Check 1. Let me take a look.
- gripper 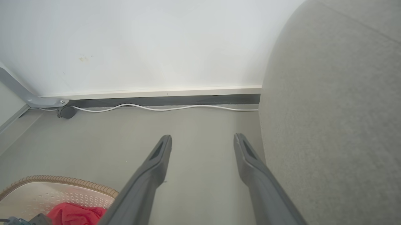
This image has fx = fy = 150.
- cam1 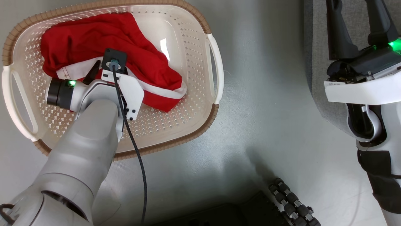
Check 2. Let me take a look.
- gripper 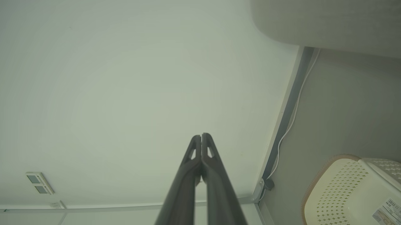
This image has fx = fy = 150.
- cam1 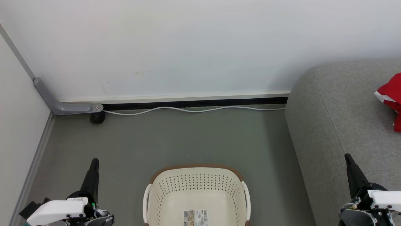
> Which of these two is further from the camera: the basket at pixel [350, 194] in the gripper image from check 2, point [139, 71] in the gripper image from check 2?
Point [139, 71] in the gripper image from check 2
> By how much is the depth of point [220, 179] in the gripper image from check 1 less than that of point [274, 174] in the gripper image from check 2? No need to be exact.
50 centimetres
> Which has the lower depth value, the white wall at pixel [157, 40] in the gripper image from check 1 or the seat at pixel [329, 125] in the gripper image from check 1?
The seat
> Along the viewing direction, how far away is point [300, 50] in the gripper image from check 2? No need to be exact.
Approx. 62 centimetres
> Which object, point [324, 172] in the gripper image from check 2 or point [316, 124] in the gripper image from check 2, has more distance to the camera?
Point [316, 124] in the gripper image from check 2
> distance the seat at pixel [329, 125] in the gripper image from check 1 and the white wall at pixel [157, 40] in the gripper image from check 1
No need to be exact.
Approx. 47 centimetres
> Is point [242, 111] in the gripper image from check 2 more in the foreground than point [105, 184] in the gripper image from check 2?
Yep
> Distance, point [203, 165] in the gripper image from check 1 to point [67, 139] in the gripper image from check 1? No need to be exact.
Approx. 54 centimetres
